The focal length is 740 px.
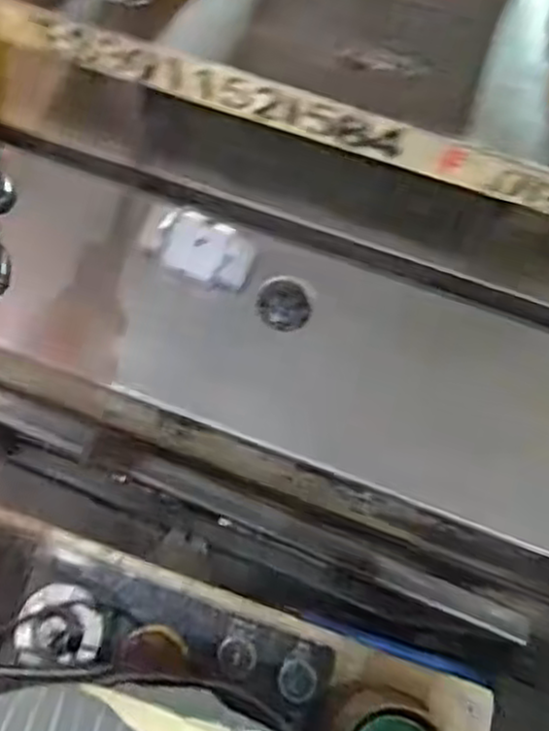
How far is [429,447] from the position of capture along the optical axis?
1.972ft

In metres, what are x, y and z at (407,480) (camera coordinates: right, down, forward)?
(0.100, 0.084, 0.605)

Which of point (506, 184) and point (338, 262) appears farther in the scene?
point (338, 262)

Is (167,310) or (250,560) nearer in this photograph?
(167,310)

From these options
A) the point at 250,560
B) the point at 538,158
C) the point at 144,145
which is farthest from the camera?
the point at 250,560

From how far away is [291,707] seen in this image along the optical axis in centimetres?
61.0

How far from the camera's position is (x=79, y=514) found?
1.374 metres

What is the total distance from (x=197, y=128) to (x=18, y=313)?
24.0cm

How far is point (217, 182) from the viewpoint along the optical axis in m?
0.685

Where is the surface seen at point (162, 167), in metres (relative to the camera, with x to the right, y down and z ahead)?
(-0.107, -0.190, 0.678)

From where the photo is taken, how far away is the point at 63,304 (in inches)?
23.19

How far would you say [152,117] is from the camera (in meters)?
0.652

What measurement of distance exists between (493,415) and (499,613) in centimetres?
30.7

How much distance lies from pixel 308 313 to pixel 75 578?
29.2cm

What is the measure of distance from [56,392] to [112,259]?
5.43 inches

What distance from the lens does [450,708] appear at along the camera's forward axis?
2.132 feet

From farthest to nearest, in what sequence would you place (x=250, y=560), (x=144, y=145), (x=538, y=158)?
(x=250, y=560)
(x=144, y=145)
(x=538, y=158)

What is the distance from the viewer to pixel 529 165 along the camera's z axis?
1.702ft

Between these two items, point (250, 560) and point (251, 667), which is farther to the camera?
point (250, 560)

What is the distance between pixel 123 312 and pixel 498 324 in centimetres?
29.0

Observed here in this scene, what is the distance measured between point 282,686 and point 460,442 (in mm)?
234

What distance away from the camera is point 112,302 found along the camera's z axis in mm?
589

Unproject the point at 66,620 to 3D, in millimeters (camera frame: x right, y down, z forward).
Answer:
(-173, 206, 633)
